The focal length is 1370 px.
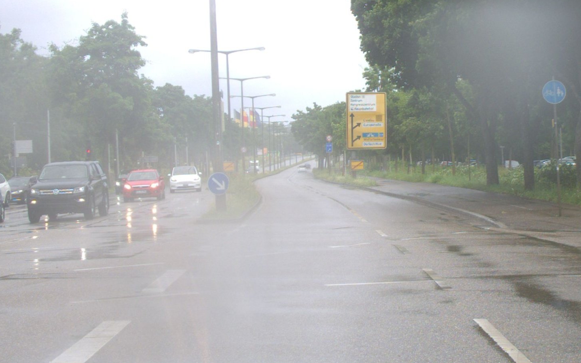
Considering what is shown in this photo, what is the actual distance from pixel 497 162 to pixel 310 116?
2865 cm

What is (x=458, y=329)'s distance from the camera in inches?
471

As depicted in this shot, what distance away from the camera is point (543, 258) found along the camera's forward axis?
19.8m

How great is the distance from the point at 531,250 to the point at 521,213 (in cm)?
1529

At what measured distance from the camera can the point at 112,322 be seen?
12.9m

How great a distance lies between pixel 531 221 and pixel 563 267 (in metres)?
15.5

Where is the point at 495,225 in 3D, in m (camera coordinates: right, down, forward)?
(5.06, 1.08, 33.75)

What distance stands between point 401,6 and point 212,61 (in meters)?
24.6

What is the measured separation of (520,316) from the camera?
13.2 meters

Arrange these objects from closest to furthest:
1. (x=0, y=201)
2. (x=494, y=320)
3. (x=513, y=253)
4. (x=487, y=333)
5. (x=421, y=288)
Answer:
(x=487, y=333)
(x=494, y=320)
(x=421, y=288)
(x=513, y=253)
(x=0, y=201)

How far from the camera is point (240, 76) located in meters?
36.3

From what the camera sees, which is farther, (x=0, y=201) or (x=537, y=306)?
(x=0, y=201)

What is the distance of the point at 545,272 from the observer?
58.1 feet

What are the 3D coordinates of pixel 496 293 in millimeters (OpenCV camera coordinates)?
(2266, 1221, 15057)

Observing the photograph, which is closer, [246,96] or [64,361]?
[64,361]

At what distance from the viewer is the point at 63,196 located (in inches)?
1624

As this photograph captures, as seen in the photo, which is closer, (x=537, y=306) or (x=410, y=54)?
(x=537, y=306)

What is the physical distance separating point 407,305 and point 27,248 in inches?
502

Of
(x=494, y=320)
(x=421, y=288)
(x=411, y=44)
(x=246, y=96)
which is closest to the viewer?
(x=494, y=320)

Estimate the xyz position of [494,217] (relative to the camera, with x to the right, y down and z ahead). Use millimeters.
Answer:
(5405, 941, 36247)

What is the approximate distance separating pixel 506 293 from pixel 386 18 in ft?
148

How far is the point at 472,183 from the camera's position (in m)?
71.3

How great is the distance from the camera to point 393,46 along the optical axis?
204ft
